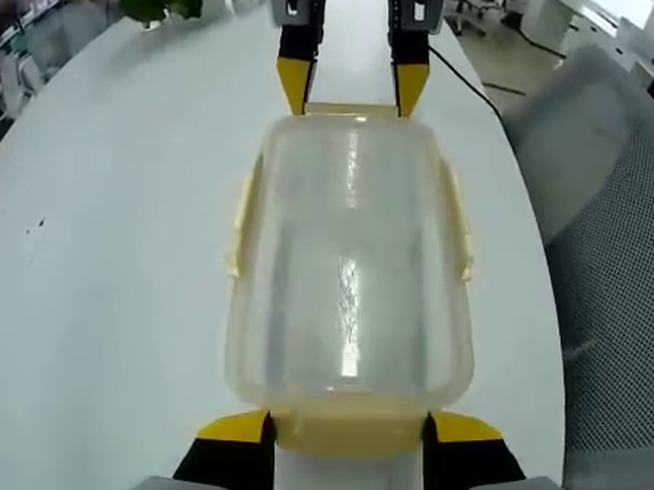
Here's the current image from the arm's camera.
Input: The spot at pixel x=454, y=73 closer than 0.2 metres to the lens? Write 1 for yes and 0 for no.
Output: 0
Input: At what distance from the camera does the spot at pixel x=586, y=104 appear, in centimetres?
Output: ~23.0 centimetres.
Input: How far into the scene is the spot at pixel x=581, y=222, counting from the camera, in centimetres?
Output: ~23.9 centimetres.
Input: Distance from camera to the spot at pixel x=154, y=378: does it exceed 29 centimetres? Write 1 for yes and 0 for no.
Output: 0
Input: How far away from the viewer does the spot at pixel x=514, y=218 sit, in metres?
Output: ~0.262 metres.
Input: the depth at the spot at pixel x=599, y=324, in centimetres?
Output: ~19.1 centimetres.
